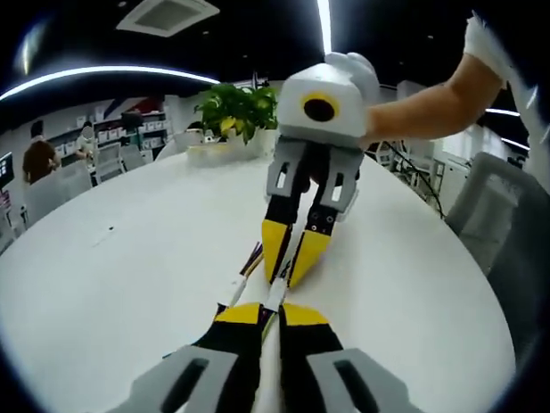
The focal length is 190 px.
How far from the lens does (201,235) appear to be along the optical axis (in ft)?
0.753

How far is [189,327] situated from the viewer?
11.0 cm

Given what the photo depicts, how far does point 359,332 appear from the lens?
0.105 m

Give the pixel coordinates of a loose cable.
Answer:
[247, 268]

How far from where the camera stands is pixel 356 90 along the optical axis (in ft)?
0.350

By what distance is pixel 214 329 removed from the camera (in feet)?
0.214

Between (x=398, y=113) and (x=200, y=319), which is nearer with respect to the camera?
(x=200, y=319)

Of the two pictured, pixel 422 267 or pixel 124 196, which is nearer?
pixel 422 267

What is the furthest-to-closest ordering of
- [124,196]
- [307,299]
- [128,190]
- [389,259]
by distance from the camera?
[128,190], [124,196], [389,259], [307,299]

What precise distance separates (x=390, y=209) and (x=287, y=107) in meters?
0.274

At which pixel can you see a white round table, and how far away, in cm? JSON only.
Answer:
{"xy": [125, 262], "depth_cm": 16.8}

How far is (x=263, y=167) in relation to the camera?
571 millimetres

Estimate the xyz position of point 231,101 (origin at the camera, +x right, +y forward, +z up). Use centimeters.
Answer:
(-15.0, 57.0, 36.7)

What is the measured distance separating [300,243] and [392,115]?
21.6 centimetres

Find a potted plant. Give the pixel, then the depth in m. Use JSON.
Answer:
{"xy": [239, 111], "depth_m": 0.583}

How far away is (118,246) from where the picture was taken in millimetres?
195

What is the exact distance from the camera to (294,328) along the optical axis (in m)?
0.071

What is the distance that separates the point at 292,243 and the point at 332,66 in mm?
190

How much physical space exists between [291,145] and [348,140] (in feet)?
0.174

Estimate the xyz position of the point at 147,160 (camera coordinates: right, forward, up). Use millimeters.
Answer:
(-1554, 1874, 589)
